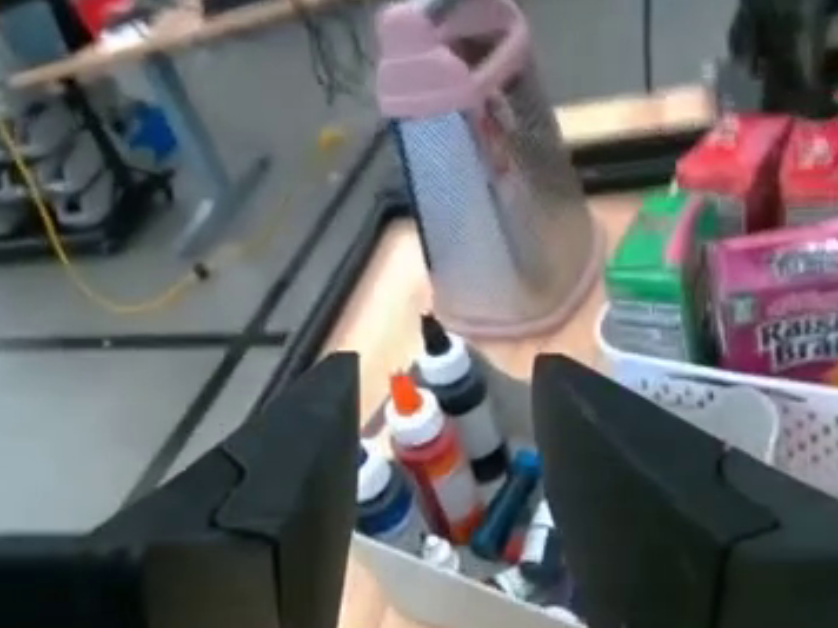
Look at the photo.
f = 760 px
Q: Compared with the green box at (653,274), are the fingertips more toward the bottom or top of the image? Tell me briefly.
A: The fingertips are nearer the bottom of the image than the green box at (653,274).
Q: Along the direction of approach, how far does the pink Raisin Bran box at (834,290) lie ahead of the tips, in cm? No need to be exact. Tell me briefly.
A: 22 centimetres ahead.
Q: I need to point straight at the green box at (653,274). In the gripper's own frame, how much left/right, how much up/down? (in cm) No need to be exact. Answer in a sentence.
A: To line the gripper up with the green box at (653,274) in its own frame, it should move 12 centimetres right and 8 centimetres down.
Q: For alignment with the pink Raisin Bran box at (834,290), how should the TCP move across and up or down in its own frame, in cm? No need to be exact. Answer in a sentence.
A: Aligning the claw with the pink Raisin Bran box at (834,290) in the gripper's own frame takes 19 centimetres right and 7 centimetres down.
